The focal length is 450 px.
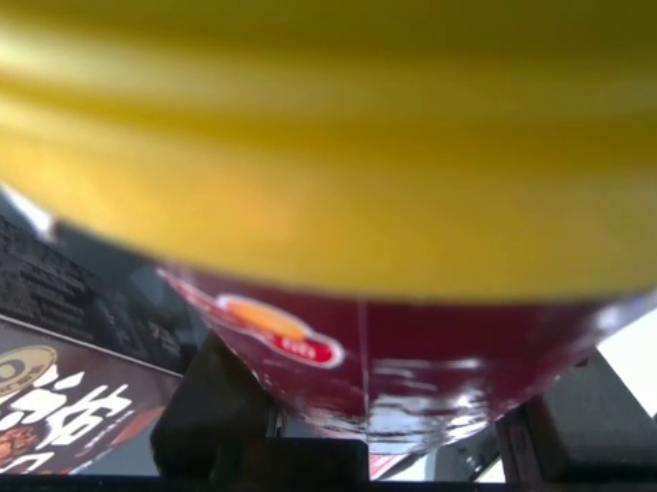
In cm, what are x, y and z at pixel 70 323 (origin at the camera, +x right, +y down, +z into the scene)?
(-7.1, 2.1, 12.4)

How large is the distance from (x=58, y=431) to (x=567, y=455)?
15.7 cm

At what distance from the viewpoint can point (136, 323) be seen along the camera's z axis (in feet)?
0.593

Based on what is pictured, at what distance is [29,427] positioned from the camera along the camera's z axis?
0.448 ft

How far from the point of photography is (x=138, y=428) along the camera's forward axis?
201 mm

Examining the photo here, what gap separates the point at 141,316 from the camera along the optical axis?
19.4 cm

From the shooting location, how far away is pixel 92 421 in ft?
0.535

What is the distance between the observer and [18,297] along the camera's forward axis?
0.354 feet

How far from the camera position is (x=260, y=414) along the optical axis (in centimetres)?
7.4

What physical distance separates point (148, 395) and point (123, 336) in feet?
0.123

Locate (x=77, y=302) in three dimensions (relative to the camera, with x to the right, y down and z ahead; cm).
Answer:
(-7.7, 1.7, 13.9)

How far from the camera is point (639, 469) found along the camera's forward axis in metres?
0.062
